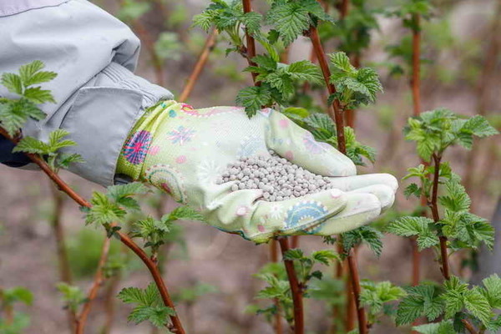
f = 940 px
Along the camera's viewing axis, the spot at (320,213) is 681mm out.
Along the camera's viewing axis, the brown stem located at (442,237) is 685mm out.
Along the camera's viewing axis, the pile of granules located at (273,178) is 718mm out.
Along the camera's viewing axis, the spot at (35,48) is 728mm out.
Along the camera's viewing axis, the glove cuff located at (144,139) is 745mm out.
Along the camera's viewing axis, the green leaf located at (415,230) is 688mm out.
